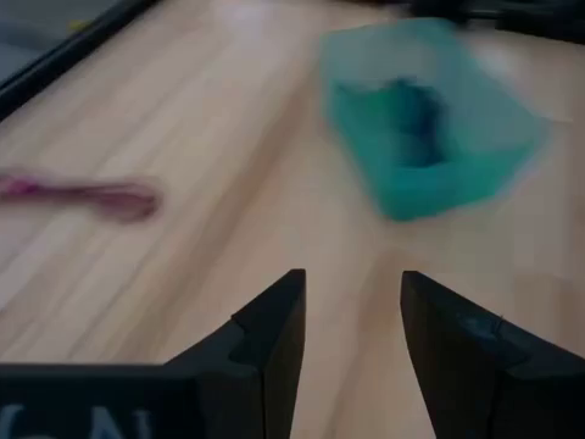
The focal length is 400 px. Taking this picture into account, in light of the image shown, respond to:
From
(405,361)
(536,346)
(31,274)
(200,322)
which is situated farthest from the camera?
(31,274)

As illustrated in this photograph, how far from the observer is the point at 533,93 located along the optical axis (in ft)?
1.35

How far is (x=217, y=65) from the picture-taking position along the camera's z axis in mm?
456

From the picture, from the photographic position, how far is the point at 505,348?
0.06 meters

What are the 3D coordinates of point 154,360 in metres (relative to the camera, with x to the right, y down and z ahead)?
(-0.087, 0.090, 0.256)

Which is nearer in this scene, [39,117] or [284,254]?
[284,254]

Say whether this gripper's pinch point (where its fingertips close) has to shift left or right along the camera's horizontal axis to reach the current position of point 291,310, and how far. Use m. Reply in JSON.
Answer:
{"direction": "left", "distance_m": 0.018}

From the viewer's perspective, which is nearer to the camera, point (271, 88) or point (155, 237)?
point (155, 237)

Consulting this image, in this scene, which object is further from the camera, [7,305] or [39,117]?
[39,117]

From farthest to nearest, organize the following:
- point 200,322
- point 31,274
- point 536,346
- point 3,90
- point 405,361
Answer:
point 3,90, point 31,274, point 200,322, point 405,361, point 536,346

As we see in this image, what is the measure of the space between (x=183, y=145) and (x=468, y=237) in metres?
0.27

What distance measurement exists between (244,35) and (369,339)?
402 mm

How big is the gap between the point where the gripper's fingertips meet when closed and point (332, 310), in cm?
16.9

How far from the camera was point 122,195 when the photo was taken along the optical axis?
1.110ft

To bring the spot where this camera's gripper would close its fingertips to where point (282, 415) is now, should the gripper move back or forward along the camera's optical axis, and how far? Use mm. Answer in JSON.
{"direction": "back", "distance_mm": 31}

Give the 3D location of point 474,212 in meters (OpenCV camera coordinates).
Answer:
(0.152, -0.006, 0.319)

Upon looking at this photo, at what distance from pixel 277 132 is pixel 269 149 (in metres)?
0.02

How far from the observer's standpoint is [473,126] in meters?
0.35

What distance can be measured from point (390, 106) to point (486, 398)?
364 millimetres

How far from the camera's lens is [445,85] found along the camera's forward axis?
373 mm

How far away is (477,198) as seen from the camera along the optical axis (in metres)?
0.31

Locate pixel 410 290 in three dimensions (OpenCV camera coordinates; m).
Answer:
(0.028, 0.017, 0.093)

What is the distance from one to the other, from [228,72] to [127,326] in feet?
0.97

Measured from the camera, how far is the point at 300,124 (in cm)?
38.9

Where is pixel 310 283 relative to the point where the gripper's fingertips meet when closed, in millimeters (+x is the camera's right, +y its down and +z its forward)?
(-5, 26, 177)

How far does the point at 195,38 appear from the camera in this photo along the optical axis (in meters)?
0.49

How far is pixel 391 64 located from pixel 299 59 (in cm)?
11.9
